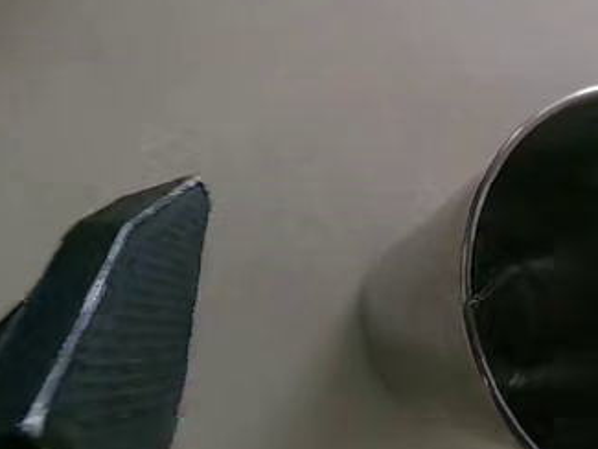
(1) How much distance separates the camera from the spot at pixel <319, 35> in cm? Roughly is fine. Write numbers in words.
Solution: Twenty centimetres
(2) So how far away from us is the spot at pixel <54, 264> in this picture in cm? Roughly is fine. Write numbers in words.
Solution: Seven centimetres
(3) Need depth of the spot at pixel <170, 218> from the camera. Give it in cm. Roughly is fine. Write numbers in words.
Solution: Nine centimetres
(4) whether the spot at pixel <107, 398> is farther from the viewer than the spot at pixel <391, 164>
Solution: Nope
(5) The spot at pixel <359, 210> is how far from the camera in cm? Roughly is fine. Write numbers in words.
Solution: Nineteen centimetres
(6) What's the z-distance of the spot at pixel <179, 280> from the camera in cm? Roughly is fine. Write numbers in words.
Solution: Nine centimetres
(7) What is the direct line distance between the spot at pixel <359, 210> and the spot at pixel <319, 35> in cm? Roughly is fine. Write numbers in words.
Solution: Five centimetres
